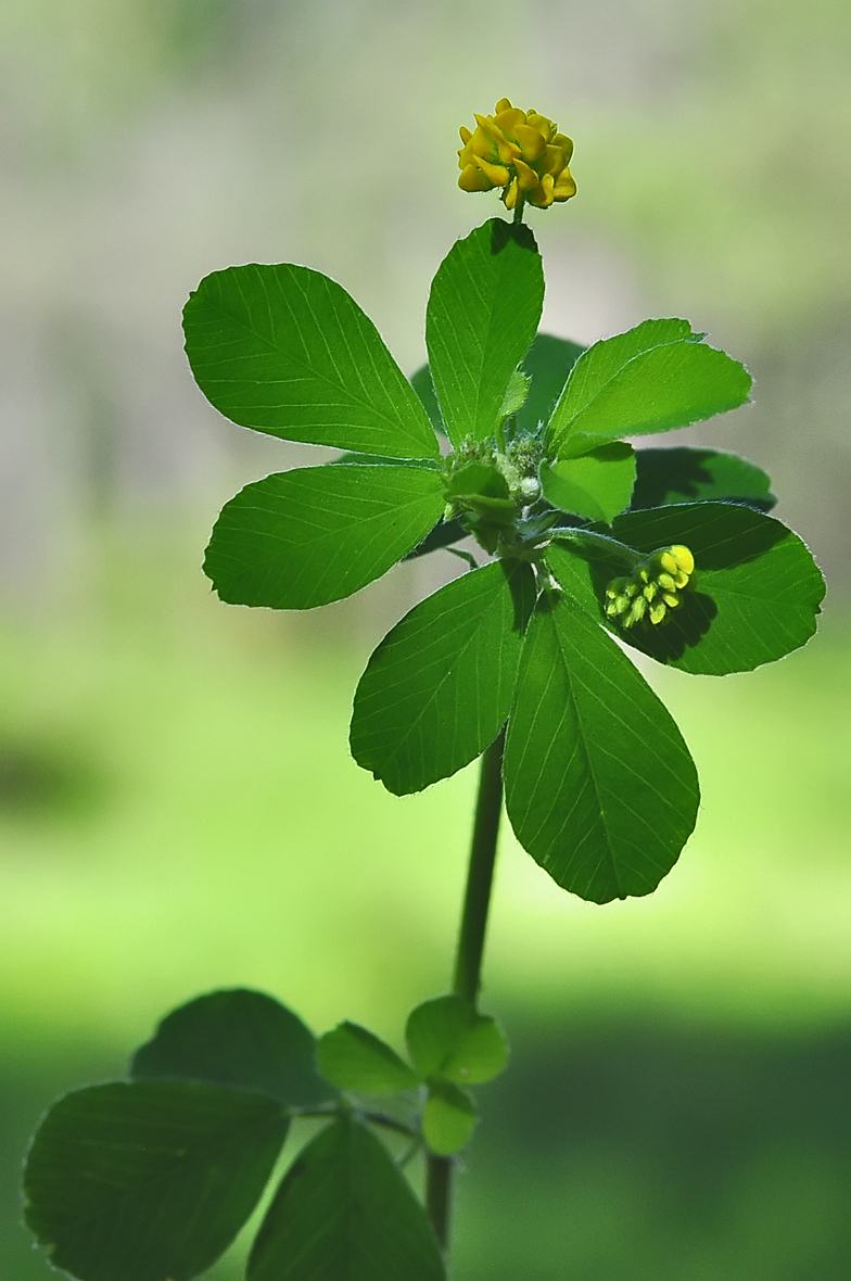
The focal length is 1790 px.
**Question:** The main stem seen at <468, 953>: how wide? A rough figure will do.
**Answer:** Maybe 1 mm.

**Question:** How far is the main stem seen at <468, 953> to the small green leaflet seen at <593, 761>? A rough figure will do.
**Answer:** approx 13 mm

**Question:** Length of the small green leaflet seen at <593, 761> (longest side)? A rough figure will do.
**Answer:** Best guess, 14 mm.

